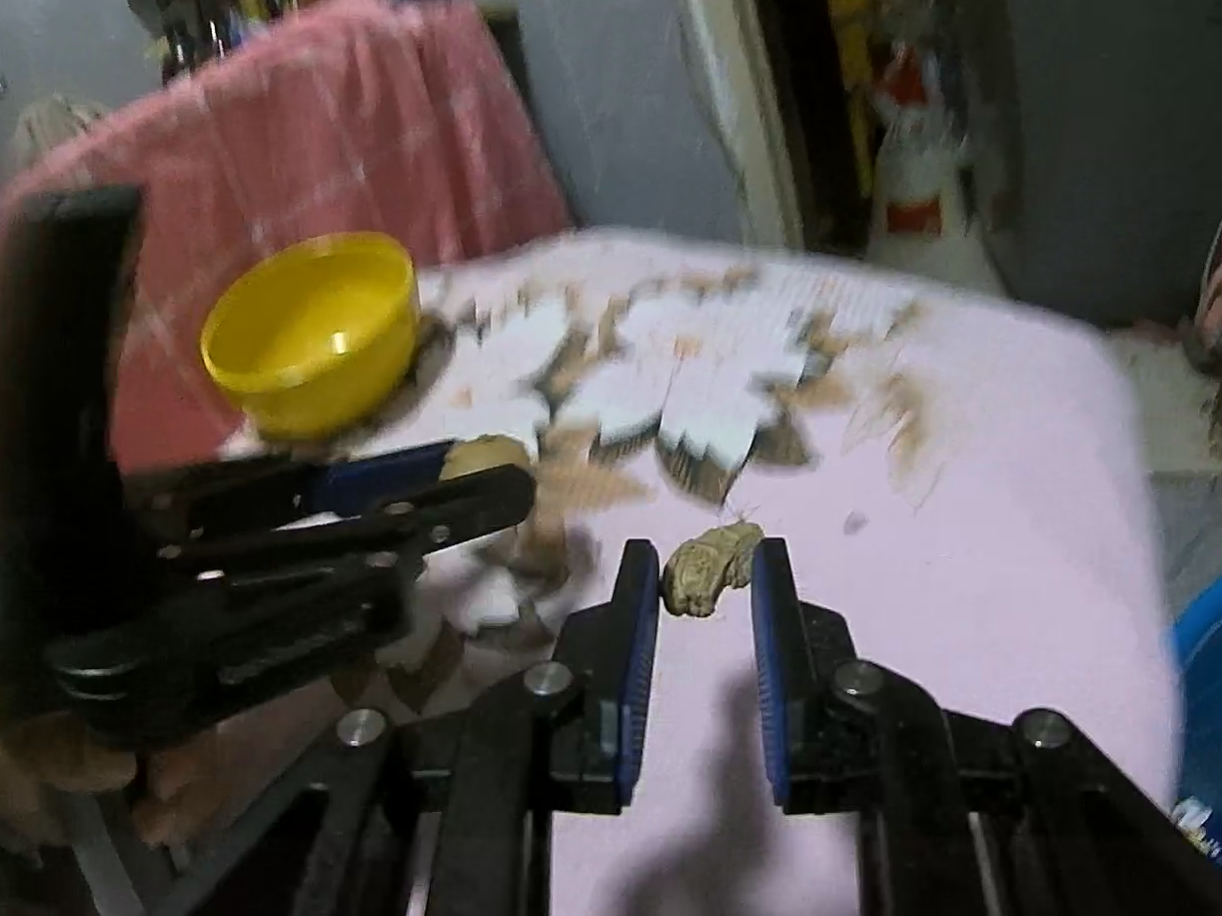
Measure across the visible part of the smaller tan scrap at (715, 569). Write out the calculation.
Physical span ~ 1.4 cm
Edges: (691, 539), (731, 589)
Span in pixels = sqrt((731 - 691)**2 + (589 - 539)**2) = 64 px
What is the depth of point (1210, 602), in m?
0.192
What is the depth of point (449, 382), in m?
0.316
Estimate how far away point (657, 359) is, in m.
0.268
